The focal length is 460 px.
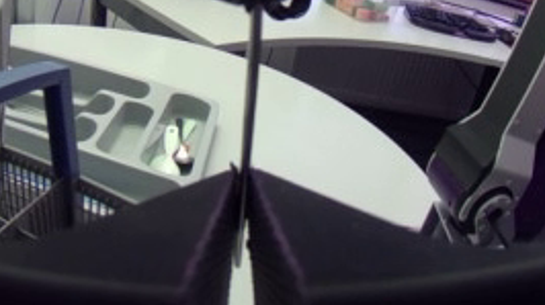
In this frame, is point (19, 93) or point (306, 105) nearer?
point (19, 93)

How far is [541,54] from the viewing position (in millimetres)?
327

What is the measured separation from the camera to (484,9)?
78.22 inches

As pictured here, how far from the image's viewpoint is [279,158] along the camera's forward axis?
24.03 inches

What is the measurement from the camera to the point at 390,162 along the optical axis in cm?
65.5

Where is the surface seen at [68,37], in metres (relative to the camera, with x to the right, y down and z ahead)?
(-0.390, -0.209, 0.806)

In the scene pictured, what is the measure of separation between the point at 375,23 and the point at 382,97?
105.3 centimetres

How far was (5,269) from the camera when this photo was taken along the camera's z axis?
0.040 meters

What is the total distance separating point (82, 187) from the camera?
12.39 inches

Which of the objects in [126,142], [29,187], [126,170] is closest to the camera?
[29,187]

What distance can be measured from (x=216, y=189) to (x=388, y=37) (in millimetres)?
1257

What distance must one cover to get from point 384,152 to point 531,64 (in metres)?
0.353

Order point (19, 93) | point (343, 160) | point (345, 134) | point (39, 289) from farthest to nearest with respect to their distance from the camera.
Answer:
point (345, 134), point (343, 160), point (19, 93), point (39, 289)

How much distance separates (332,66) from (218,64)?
1513mm

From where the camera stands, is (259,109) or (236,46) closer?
(259,109)

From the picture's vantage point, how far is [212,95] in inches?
28.59

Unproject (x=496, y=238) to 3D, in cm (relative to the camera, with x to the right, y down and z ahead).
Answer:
(18.7, 8.0, 35.6)

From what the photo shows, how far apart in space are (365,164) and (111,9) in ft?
3.349

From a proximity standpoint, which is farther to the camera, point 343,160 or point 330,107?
point 330,107

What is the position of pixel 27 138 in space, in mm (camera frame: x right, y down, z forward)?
(-262, -6, 452)

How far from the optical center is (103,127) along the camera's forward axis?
19.68 inches

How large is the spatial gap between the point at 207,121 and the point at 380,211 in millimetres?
246

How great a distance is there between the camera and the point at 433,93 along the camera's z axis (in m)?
2.347
